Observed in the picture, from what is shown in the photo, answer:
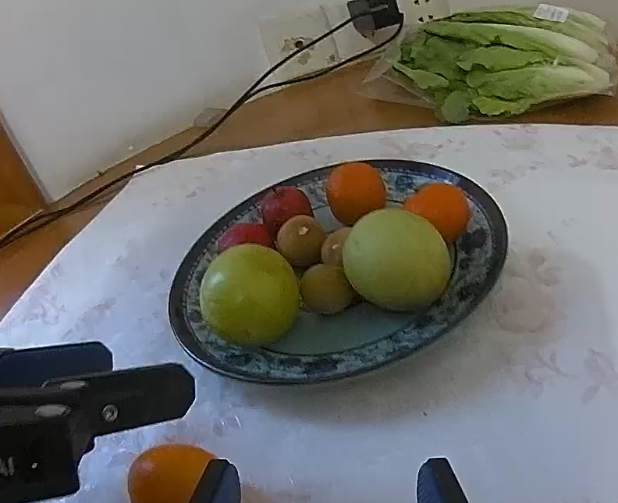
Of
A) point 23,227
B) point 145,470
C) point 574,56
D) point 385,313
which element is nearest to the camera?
point 145,470

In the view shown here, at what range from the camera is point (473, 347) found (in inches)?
7.48

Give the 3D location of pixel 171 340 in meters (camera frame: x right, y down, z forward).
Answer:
(-0.075, 0.046, 0.250)

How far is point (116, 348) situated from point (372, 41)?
52.9 cm

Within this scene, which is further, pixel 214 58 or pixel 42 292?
pixel 214 58

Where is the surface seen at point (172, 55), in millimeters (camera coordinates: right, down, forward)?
(-167, -249, 548)

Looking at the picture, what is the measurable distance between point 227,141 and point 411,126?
0.651ft

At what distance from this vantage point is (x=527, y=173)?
0.939 ft

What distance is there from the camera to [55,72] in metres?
0.500

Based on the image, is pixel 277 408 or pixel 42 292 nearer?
pixel 277 408

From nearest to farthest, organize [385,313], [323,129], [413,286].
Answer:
[413,286] → [385,313] → [323,129]

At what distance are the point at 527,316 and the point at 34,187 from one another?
577 millimetres

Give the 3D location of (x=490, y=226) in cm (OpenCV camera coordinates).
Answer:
(8.9, -1.4, 22.7)

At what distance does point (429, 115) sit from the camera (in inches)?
16.15

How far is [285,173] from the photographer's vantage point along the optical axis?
1.252 ft

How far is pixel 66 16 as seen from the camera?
475 mm

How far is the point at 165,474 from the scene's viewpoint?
0.490 feet

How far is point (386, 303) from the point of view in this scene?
7.80 inches

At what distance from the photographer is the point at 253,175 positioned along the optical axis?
39.8cm

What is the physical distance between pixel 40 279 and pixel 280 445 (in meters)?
0.300

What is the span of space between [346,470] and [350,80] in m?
0.492

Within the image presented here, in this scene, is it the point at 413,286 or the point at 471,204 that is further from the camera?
the point at 471,204

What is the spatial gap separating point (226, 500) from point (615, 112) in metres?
0.420
